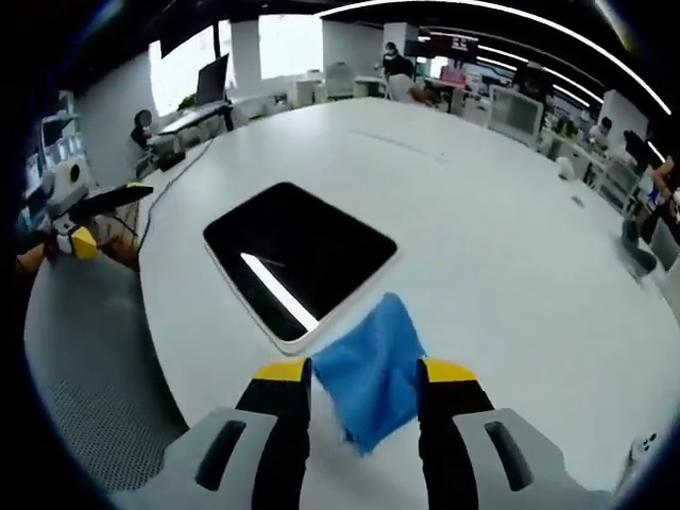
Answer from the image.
<question>Guess how far the spot at (276, 322) is from the lens. Write numbers in words.</question>
<answer>Eighteen centimetres</answer>
<question>Calculate the distance from the spot at (235, 313) to the spot at (475, 121). Write numbers in words.</question>
<answer>Two hundred eighty-five centimetres</answer>
<question>Give the depth of the spot at (235, 313) relative to the camera. Write numbers in words.</question>
<answer>Nineteen centimetres</answer>
<question>how far away is the spot at (288, 99) from the camera in this shot
Write numbers in words.</question>
<answer>Three hundred sixty-six centimetres</answer>
<question>Which of the two, the spot at (248, 271) or the spot at (452, 92), is further from the camera?</question>
<answer>The spot at (452, 92)</answer>
<question>Depth of the spot at (475, 121) from the viewer? Write numbers in words.</question>
<answer>One hundred ninety-six centimetres</answer>
<question>What's the as-the-crow-flies distance from the spot at (452, 92) to the spot at (366, 438)? Write numbers in words.</question>
<answer>Three hundred twenty-seven centimetres</answer>
<question>Estimate the distance from the camera to the spot at (366, 438). Write numbers in words.</question>
<answer>Eleven centimetres</answer>
